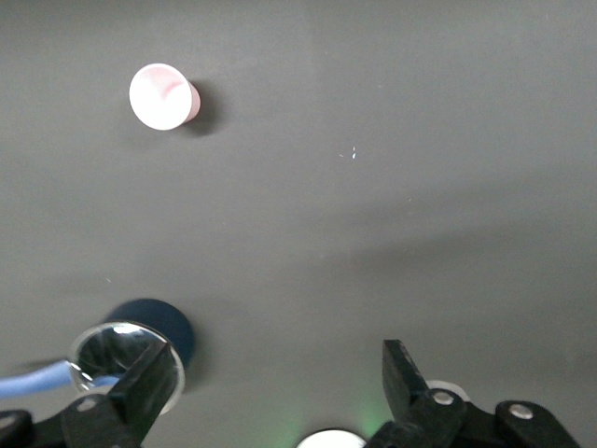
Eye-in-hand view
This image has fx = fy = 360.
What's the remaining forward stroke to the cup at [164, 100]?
~13.7 in

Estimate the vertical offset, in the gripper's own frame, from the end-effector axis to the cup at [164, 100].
up 8.2 in

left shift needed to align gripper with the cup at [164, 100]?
yes

